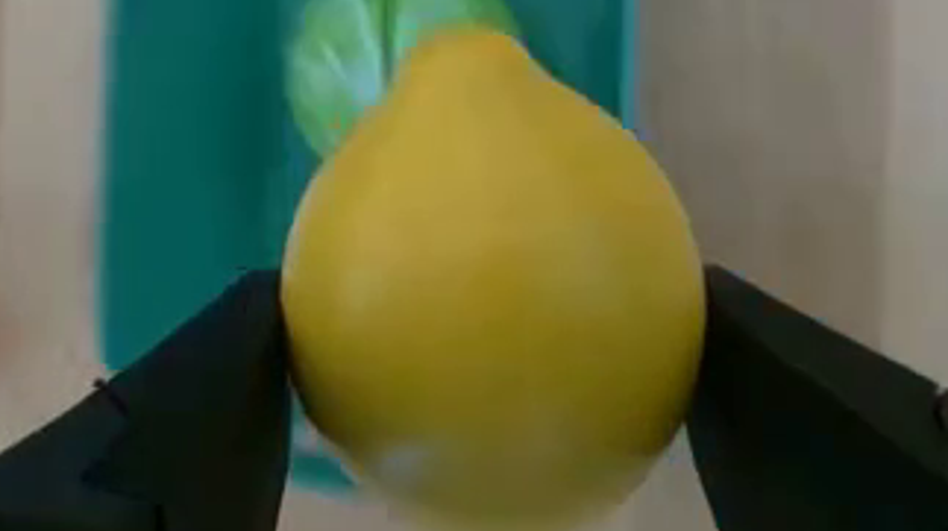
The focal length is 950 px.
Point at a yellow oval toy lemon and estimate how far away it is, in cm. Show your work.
Location: (494, 315)
Endpoints: (321, 167), (667, 440)
Span in the image = √((667 - 321)² + (440 - 167)²) = 441 px
Actual span ≈ 4.1 cm
Distance from the camera = focal length × actual span / span in the image = 950 × 4.1 / 441 = 8.8 cm
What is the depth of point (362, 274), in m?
0.085
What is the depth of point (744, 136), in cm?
20.6
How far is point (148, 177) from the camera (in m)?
0.199
